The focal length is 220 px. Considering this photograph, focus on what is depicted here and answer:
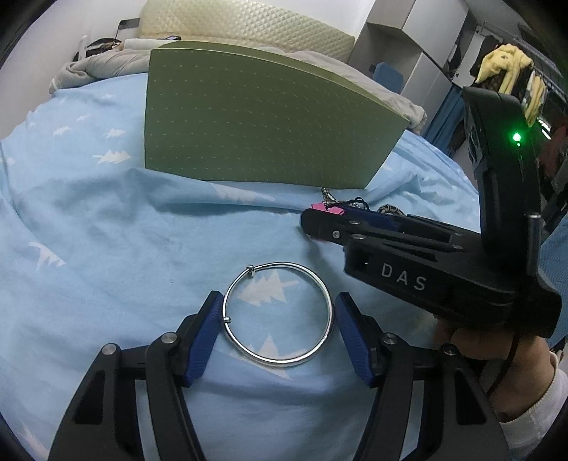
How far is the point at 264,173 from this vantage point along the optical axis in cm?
19.0

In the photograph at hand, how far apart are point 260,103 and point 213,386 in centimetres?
17.6

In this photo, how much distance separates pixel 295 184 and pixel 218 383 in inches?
7.20

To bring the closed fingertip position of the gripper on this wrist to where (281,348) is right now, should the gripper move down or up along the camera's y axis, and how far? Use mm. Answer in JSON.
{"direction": "down", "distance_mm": 25}

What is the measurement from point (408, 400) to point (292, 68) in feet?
0.62

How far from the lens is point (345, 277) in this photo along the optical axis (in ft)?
0.50

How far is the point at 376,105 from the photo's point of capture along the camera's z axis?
0.16 m

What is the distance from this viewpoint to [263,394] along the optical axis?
8.6cm

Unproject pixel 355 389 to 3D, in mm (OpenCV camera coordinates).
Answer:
(43, 85, 97)

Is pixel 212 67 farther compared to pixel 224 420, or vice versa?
pixel 212 67

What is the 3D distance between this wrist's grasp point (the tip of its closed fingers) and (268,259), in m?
0.03

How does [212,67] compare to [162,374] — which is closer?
[162,374]

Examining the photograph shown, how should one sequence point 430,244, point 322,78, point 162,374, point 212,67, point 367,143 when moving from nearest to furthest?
point 162,374
point 430,244
point 212,67
point 322,78
point 367,143

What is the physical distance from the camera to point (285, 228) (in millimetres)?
167

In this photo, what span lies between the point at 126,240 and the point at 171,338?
80mm

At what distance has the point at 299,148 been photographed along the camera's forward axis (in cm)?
17.9

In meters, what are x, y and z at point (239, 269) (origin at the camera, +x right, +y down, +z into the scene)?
(-0.025, 0.019, 0.134)

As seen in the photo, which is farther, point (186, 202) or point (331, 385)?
point (186, 202)

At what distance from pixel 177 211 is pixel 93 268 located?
2.89 inches

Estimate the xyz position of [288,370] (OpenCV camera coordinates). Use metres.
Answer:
(0.005, 0.070, 0.101)

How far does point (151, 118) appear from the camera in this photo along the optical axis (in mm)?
115

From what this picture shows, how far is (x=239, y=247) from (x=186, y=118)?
3.91 inches

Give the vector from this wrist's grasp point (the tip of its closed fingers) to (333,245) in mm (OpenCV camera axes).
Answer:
(43, -29, 40)

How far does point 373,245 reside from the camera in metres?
0.09

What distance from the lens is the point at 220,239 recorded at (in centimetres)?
14.3

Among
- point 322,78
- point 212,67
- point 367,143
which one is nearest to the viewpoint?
point 212,67

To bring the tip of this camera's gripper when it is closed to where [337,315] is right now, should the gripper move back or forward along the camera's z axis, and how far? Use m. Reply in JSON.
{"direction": "back", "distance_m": 0.018}
